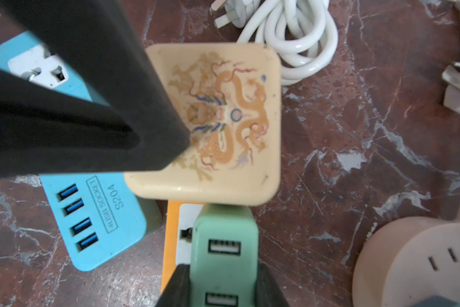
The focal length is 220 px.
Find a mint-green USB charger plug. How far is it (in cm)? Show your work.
Location: (225, 230)
Opposite edges: (190, 267), (256, 270)
Apparent size = √((256 − 190)² + (270 − 267)²) = 66 px
Real size ≈ 2.5 cm
Depth = focal length × real size / apparent size = 220 × 2.5 / 66 = 8.3 cm
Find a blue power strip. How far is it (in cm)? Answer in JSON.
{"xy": [104, 219], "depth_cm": 13.1}
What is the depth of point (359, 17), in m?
0.18
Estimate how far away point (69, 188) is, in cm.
13.7
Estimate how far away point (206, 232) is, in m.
0.08
